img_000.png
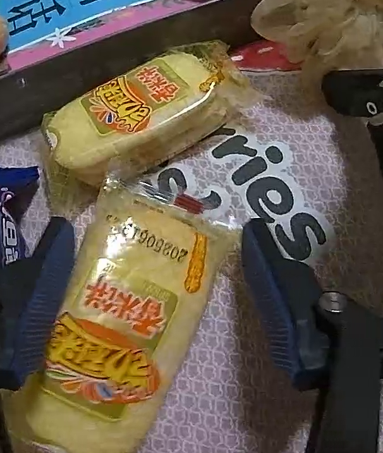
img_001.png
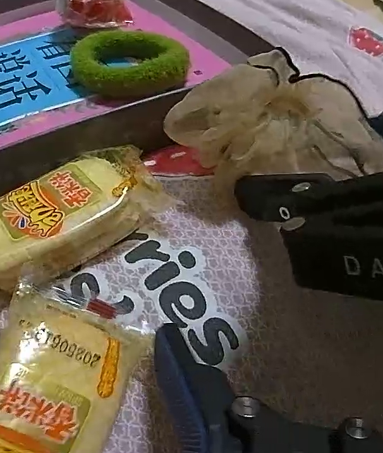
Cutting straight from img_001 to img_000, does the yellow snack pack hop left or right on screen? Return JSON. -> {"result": "right"}
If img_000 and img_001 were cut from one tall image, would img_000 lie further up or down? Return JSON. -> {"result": "down"}
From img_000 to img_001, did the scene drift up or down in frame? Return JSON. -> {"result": "down"}
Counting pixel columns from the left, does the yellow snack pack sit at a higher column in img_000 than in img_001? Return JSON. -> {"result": "yes"}
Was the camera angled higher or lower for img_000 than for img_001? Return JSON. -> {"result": "lower"}
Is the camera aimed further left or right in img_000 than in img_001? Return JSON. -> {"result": "left"}
